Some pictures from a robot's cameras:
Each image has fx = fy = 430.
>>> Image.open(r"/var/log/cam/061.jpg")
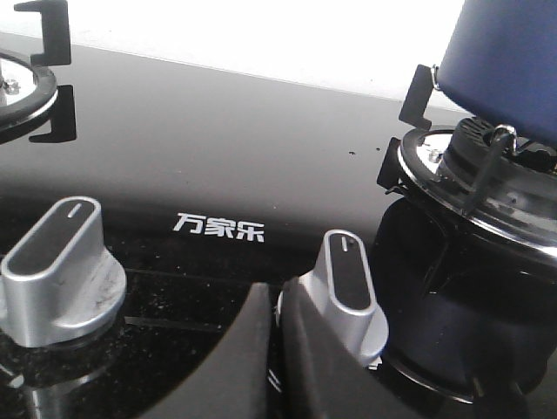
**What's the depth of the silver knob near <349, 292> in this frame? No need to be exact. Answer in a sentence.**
It's roughly 5in from the lens.

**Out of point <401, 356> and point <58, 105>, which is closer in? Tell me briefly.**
Point <401, 356>, by the look of it.

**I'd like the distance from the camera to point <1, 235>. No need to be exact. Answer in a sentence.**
The depth is 8in.

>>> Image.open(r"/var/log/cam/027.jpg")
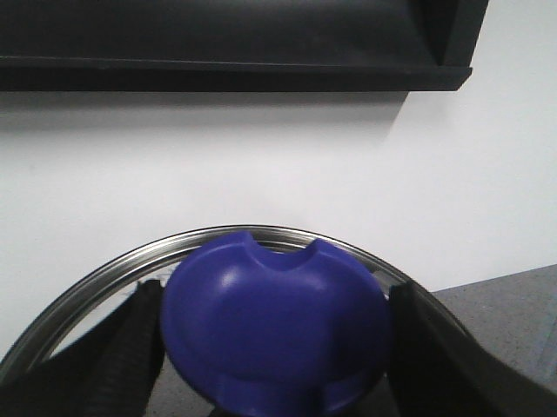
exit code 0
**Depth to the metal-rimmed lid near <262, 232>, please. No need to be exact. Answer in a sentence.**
The camera is 8in from the metal-rimmed lid near <262, 232>.

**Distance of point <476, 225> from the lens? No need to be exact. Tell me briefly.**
24in from the camera.

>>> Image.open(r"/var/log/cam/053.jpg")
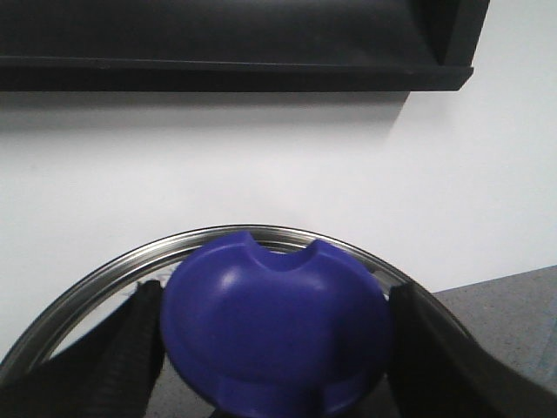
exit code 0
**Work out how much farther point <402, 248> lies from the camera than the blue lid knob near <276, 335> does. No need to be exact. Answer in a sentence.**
Point <402, 248> sits 18in further back.

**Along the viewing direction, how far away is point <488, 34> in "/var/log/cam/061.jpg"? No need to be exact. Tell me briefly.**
Approximately 10in.

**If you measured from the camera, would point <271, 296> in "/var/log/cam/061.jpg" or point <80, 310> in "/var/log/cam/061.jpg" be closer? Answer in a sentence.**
Point <271, 296> in "/var/log/cam/061.jpg" is closer.

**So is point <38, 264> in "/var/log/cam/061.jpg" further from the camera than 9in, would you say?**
no

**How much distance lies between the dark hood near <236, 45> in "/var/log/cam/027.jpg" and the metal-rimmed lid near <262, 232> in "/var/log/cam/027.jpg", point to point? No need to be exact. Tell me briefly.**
About 7in, straight-line.

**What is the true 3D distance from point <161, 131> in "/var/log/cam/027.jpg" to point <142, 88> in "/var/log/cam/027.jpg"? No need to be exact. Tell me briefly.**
About 3in apart.

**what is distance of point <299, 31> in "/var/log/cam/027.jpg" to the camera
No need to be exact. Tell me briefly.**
14in.

